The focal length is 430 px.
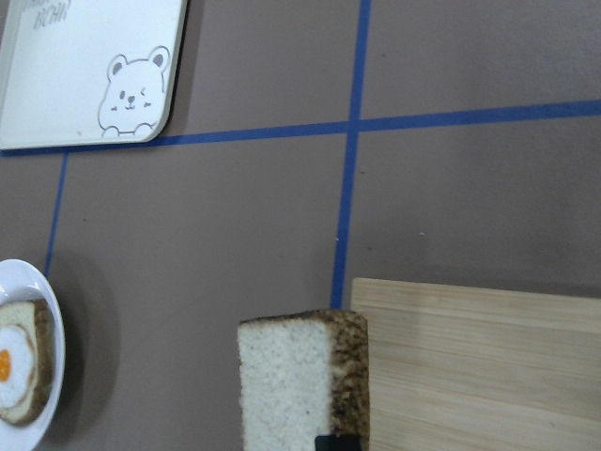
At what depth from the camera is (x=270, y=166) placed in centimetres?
40.8

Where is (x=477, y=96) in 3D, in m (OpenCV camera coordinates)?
(0.130, -0.095, 0.322)

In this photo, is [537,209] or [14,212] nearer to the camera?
[537,209]

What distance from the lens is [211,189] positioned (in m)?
0.441

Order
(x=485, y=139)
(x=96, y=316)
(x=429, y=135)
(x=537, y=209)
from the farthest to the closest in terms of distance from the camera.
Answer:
(x=96, y=316) → (x=429, y=135) → (x=485, y=139) → (x=537, y=209)

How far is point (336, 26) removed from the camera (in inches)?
15.60

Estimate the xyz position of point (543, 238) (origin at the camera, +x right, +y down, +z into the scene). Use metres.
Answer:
(0.159, 0.009, 0.285)

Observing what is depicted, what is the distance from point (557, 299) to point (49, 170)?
0.613 meters

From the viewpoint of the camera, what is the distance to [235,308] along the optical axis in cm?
40.2

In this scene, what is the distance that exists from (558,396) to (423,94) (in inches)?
9.01

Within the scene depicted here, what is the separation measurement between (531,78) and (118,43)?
489 mm

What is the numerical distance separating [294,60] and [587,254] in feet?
0.959

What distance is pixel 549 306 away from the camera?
259 millimetres

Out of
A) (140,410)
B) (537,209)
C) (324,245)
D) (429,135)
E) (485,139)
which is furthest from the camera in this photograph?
(140,410)

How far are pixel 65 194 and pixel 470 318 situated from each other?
521mm

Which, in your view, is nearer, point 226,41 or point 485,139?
point 485,139

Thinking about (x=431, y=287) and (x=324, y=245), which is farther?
(x=324, y=245)

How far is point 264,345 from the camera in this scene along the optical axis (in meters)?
0.202

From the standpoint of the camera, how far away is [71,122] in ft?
1.912

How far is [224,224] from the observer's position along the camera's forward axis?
425mm

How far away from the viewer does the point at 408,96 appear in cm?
34.9

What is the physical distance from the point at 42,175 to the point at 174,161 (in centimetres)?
25.4

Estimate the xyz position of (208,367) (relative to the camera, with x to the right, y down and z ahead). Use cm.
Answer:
(-8.7, 13.4, 40.6)
